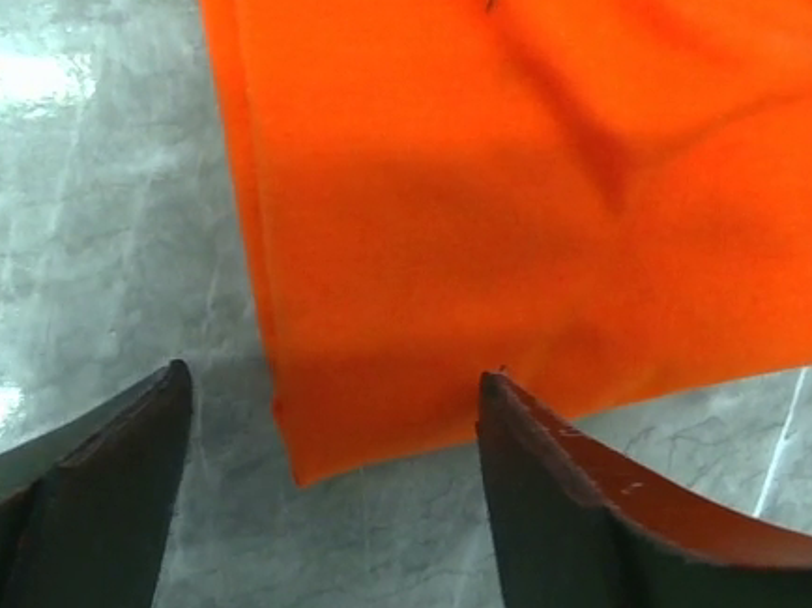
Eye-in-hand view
| Euclidean distance to the orange cloth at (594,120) from fingertips | 7.8 centimeters. |
